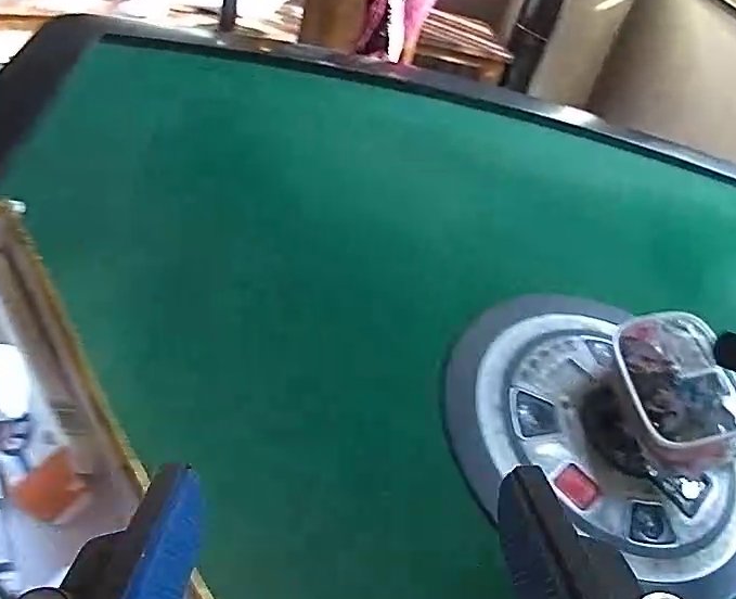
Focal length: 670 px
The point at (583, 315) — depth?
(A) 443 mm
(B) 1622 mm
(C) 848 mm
(A)
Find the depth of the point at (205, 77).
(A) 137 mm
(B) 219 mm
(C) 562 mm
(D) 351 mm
(C)
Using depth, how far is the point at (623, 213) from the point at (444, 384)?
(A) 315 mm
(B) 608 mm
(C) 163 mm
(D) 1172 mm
(A)
